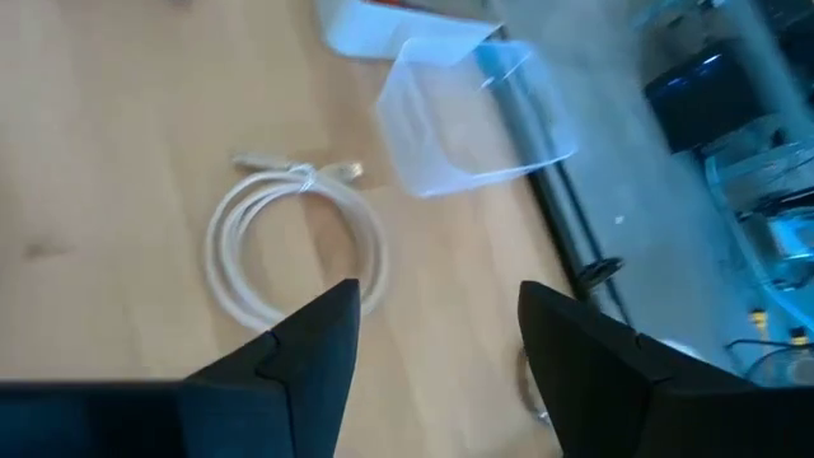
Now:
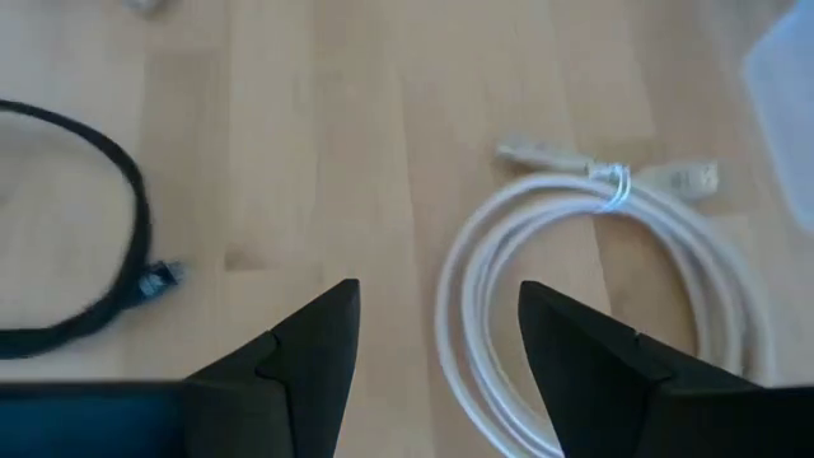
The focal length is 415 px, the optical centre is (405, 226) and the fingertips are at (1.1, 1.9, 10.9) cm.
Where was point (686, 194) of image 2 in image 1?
[346, 178]
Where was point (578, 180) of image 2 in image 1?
[284, 174]
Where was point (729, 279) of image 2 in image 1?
[369, 223]
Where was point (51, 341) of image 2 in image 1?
out of view
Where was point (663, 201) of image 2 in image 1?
[335, 183]
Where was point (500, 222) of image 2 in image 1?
[241, 201]
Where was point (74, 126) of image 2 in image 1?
out of view
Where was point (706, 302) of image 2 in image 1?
[361, 237]
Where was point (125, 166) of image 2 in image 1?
out of view
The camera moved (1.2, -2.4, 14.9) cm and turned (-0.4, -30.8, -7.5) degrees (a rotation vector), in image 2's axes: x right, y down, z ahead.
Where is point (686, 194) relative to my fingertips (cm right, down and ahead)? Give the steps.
Same point in image 1: (346, 178)
Lens distortion: small
With the camera's turn undone = (346, 178) rotated by (0.4, 30.8, 7.5) degrees = (586, 179)
Disparity in x = 586 - 686 = -100 px
Pixels from centre = 586 - 405 = 181 px
Depth = (focal length × move right - pixels from centre × move ahead) / disparity = (415 × 1.2 - 181 × 14.9) / (-100) = (498 - 2696.9) / (-100) = -2198.9 / (-100) = 22.0 cm
Right of the camera ≈ 15.1 cm
Down from the camera ≈ -1.8 cm
Offset = (right, down, depth) - fingertips = (15.1, -1.8, 22.0) - (1.1, 1.9, 10.9) = (14.0, -3.7, 11.1) cm
Between the fingers? no
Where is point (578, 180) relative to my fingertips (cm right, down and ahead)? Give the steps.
Same point in image 1: (284, 174)
Lens distortion: small
With the camera's turn undone = (284, 174) rotated by (0.4, 30.8, 7.5) degrees = (520, 171)
Disparity in x = 520 - 578 = -58 px
Pixels from centre = 520 - 405 = 115 px
Depth = (focal length × move right - pixels from centre × move ahead) / disparity = (415 × 1.2 - 115 × 14.9) / (-58) = (498 - 1713.5) / (-58) = -1215.5 / (-58) = 21.0 cm
Right of the camera = (x - centre x) × depth / focal length = (578 - 405) × 21.0 / 415 = 8.8 cm
Down from the camera = (y - centre y) × depth / focal length = (180 - 226) × 21.0 / 415 = -2.3 cm
Offset = (right, down, depth) - fingertips = (8.8, -2.3, 21.0) - (1.1, 1.9, 10.9) = (7.7, -4.2, 10.1) cm
Between the fingers? no
